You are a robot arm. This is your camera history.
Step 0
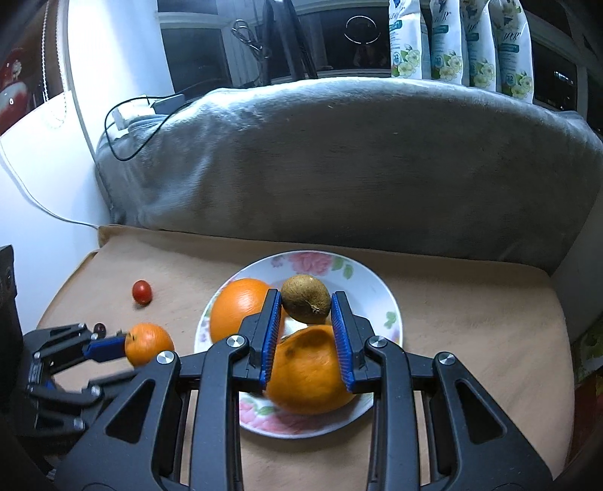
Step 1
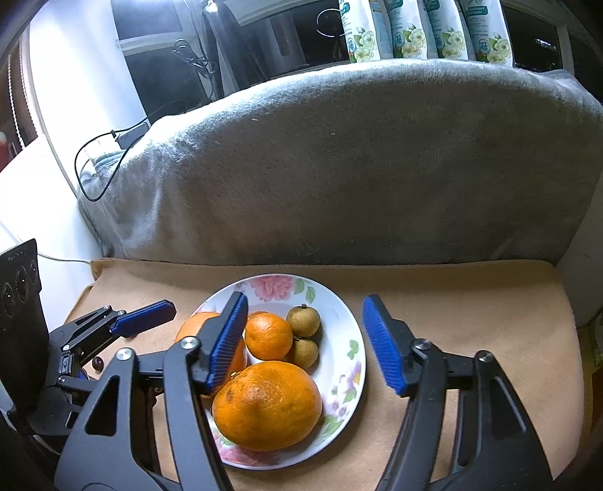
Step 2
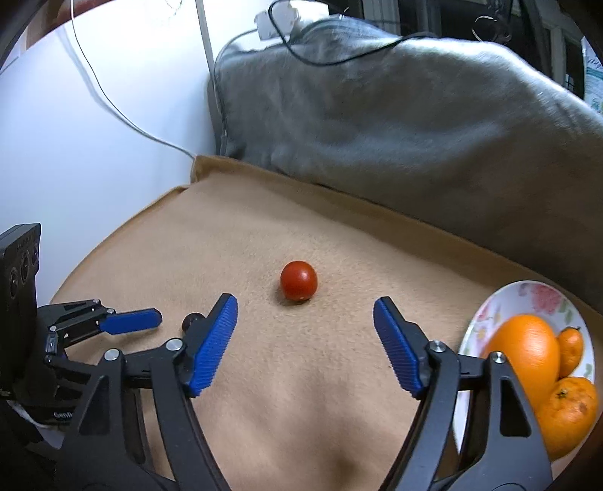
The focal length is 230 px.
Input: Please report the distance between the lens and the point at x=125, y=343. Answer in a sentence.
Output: In this image, the depth of the point at x=125, y=343 is roughly 16.6 centimeters.
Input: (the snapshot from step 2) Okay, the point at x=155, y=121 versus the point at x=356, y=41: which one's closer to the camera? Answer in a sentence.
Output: Between the point at x=155, y=121 and the point at x=356, y=41, the one more in the foreground is the point at x=356, y=41.
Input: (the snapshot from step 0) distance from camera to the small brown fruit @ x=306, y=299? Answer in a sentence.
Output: The small brown fruit @ x=306, y=299 lies at roughly 11.8 centimeters from the camera.
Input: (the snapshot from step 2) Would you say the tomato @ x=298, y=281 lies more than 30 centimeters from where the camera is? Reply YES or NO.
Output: NO
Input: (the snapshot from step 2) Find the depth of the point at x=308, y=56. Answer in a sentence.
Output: The distance between the lens and the point at x=308, y=56 is 18.3 centimeters.
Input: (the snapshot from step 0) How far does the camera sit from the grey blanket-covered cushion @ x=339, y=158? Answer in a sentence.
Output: From the lens, the grey blanket-covered cushion @ x=339, y=158 is about 19.1 centimeters away.
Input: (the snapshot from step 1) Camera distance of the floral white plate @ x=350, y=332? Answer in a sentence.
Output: The range from the camera to the floral white plate @ x=350, y=332 is 16.1 centimeters.
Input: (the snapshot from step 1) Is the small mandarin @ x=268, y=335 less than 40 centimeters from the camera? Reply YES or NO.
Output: YES
